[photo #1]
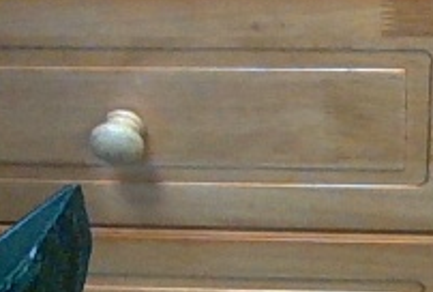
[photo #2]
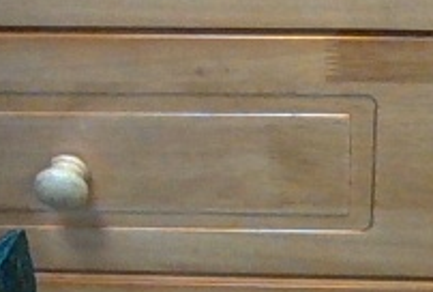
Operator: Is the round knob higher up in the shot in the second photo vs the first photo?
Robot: no
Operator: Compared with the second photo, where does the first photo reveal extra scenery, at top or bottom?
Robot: bottom
